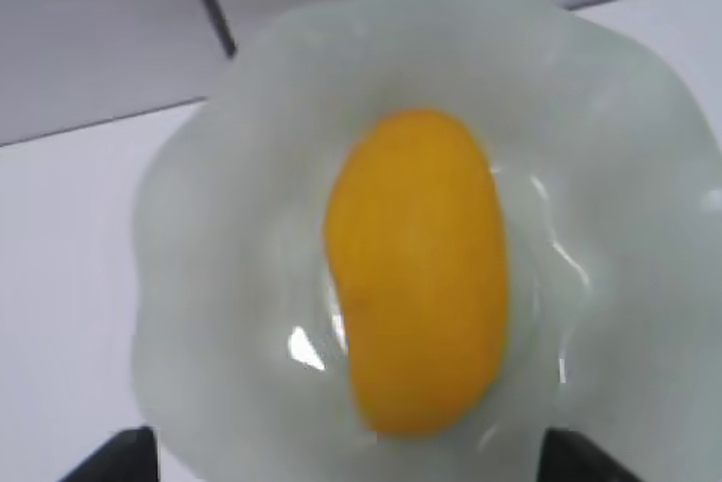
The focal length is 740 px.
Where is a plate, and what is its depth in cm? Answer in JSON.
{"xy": [631, 222], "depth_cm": 26.9}
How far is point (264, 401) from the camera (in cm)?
27.4
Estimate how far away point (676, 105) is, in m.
0.250
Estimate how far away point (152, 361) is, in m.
0.249
